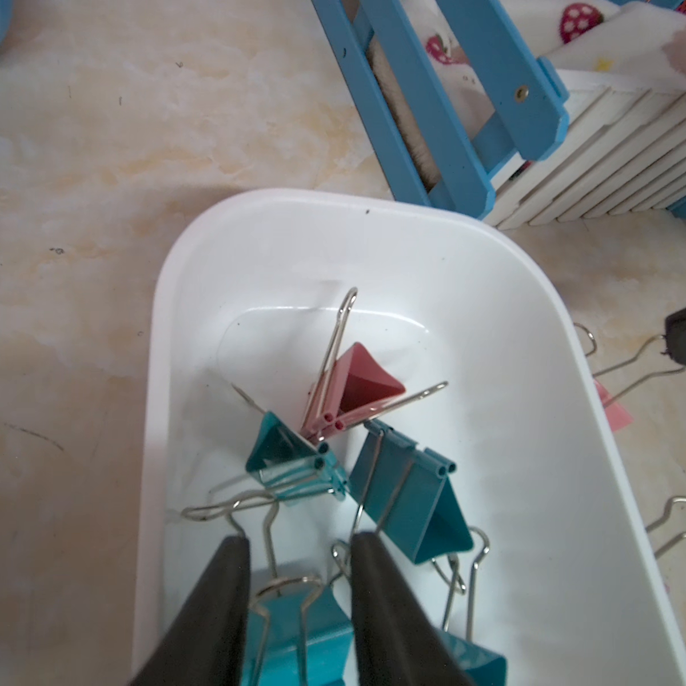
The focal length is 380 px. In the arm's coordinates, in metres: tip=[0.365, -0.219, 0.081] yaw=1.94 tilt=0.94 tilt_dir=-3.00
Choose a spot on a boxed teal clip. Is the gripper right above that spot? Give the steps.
Boxed teal clip: pixel (300, 634)
Spot straight below the gripper: (243, 546)
Gap right in the picture ~ 0.014 m
Gap up in the picture ~ -0.024 m
Picture right, in the arm's axes = (cos(yaw), sin(yaw)) = (cos(1.94), sin(1.94)) = (-0.361, 0.933)
Picture up, in the arm's axes = (-sin(yaw), cos(yaw)) = (-0.933, -0.361)
Move = gap right * picture right + gap up * picture up = 0.014 * (-0.361, 0.933) + (-0.024) * (-0.933, -0.361) = (0.017, 0.022) m
New position = tip + move = (0.365, -0.219) + (0.017, 0.022) = (0.382, -0.197) m
Length of the move = sqrt(0.017**2 + 0.022**2) = 0.028 m
Lined up (within 0.02 m)? 0.028 >= 0.02, so no
